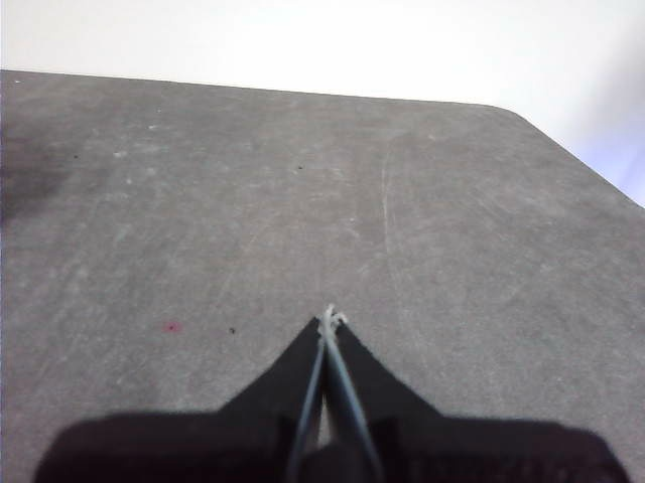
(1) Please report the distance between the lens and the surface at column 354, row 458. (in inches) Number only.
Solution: 3.3
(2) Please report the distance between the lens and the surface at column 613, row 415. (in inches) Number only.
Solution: 10.6
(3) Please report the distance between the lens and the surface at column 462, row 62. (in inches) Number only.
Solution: 28.2
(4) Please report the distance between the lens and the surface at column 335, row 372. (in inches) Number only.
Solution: 4.1
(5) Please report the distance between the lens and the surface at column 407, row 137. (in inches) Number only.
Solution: 24.3
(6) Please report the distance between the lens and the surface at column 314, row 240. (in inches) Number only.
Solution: 15.1
